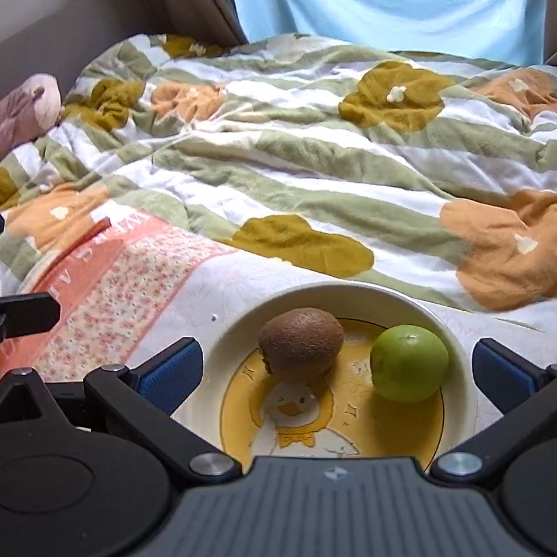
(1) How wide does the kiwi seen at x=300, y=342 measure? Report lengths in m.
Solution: I'd put it at 0.06 m.
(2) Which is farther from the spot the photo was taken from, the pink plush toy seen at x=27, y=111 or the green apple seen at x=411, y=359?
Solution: The pink plush toy lies farther out.
